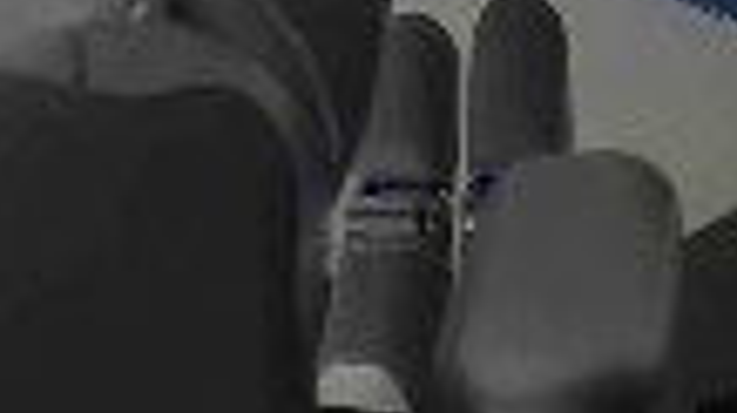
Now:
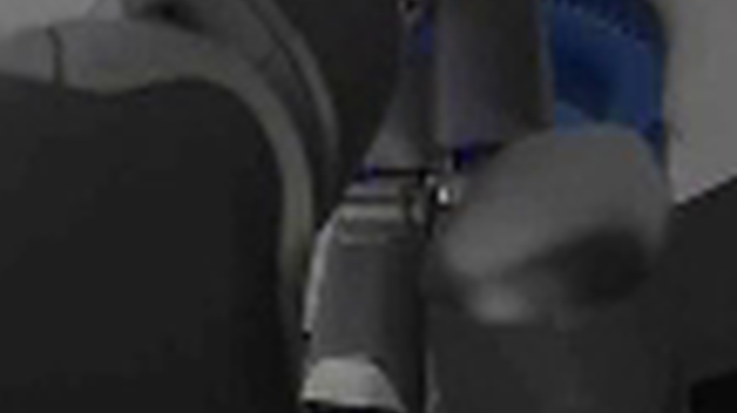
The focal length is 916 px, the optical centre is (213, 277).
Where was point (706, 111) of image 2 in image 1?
out of view
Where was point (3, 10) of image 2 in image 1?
out of view
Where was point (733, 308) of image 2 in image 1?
out of view
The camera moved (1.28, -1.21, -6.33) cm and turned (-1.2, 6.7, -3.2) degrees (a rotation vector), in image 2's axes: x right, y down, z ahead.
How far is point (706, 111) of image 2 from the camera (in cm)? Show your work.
Match in image 1: out of view, so can't triangulate
Depth by eye ~ 20.2 cm
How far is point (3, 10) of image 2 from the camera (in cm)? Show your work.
Match in image 1: out of view, so can't triangulate
Depth by eye ~ 23.8 cm
